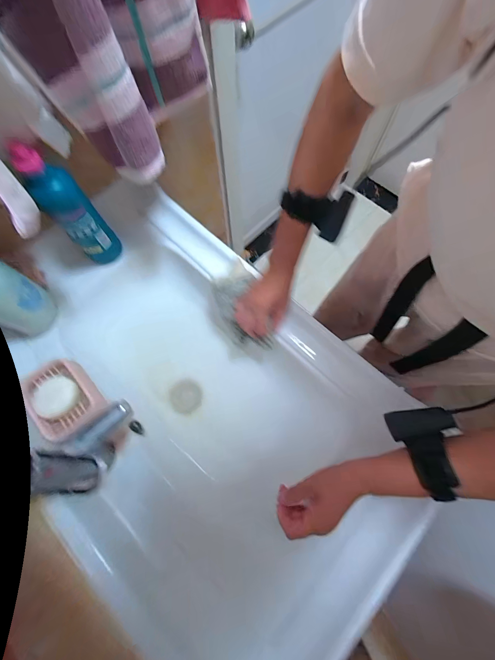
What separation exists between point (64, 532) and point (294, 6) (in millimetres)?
1289

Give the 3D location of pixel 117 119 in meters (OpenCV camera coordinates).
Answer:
(-0.150, -0.243, 0.302)

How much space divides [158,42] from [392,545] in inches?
27.74

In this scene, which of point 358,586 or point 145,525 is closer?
point 358,586

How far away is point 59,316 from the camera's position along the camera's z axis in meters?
0.529

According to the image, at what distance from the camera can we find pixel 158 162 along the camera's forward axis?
1.175ft

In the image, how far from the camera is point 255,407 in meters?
0.569

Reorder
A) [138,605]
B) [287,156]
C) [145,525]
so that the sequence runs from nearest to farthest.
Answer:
[138,605]
[145,525]
[287,156]

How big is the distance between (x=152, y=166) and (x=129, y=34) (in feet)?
0.417

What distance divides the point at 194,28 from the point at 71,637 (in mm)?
707

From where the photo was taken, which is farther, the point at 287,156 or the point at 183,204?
the point at 287,156

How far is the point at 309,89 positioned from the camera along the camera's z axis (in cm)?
97.0

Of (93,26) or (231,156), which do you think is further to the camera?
(231,156)

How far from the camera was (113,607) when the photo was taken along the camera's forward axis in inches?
11.98

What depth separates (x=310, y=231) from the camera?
0.397 m

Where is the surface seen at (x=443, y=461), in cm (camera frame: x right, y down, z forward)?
(22.5, 15.0, 29.8)

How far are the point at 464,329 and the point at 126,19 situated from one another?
1.743 ft

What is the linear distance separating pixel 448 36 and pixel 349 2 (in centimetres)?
107.2

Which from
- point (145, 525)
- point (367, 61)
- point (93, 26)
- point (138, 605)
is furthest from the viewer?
point (145, 525)

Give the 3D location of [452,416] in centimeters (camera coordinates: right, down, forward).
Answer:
(24.8, 10.5, 31.6)

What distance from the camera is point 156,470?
47.1 centimetres

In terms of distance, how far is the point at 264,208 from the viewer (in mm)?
1372

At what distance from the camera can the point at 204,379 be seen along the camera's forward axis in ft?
1.984
